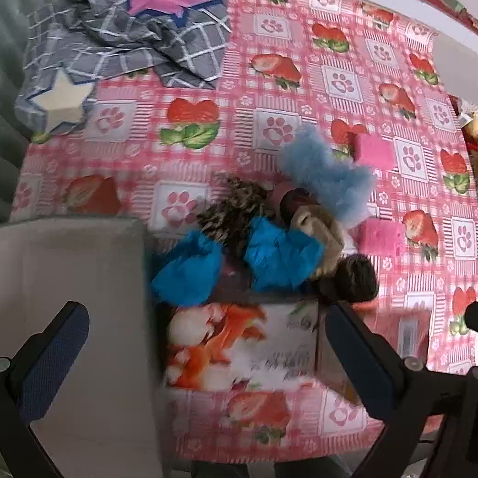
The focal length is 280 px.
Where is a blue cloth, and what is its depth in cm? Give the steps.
Pixel: (280, 258)
Edge pixels: (247, 249), (311, 274)
Apparent size = √((311 − 247)² + (274 − 249)²) = 69 px
True size ≈ 6.5 cm
Distance = focal length × true size / apparent size = 280 × 6.5 / 69 = 26.4 cm
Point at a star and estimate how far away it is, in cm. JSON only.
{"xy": [61, 100], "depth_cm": 35.8}
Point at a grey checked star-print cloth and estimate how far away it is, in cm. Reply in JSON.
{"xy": [87, 36], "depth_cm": 36.4}
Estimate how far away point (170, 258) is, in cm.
28.7
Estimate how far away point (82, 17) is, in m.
0.339
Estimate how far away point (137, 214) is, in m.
0.345
